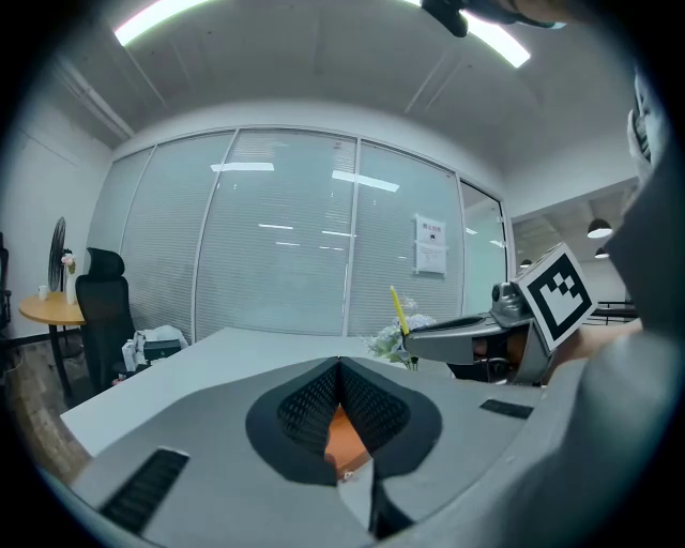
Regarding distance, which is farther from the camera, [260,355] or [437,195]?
[437,195]

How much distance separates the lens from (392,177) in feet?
4.114

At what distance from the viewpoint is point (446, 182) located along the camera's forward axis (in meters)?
1.378

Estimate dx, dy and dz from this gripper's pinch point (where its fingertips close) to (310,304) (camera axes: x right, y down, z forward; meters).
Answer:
(-0.221, 0.153, 0.962)

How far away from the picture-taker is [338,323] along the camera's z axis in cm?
109.8

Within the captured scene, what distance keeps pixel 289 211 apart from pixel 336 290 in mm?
657

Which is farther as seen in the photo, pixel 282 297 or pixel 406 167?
pixel 406 167

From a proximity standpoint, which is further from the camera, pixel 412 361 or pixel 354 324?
pixel 354 324

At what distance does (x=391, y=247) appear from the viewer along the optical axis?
3.959 feet

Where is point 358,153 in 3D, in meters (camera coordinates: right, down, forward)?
(0.135, -1.042, 1.199)

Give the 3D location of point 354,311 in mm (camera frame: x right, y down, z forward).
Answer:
(89, 270, 1128)

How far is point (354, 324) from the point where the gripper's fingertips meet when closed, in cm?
106.1

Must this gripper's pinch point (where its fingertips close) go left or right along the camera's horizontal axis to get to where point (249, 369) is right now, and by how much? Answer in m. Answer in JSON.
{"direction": "left", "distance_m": 0.360}

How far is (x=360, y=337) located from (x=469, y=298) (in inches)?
48.00

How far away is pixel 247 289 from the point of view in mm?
1001

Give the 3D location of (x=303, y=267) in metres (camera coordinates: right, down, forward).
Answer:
(-0.264, -0.049, 1.077)

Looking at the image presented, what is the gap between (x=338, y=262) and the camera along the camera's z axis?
1.122 metres

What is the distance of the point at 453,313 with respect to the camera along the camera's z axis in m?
1.289

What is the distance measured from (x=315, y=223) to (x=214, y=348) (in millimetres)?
966

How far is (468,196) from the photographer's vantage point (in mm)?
1488

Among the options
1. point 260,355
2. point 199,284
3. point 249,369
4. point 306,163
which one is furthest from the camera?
point 306,163

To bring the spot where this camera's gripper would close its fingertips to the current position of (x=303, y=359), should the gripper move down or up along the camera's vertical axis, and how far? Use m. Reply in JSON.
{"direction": "down", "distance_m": 0.342}

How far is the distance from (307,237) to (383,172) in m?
0.875

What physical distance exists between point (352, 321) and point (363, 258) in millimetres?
462

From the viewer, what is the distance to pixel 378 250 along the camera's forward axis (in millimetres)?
1186

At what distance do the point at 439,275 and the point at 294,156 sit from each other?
156.6 cm

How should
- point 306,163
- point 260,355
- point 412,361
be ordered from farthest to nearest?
point 306,163 → point 260,355 → point 412,361
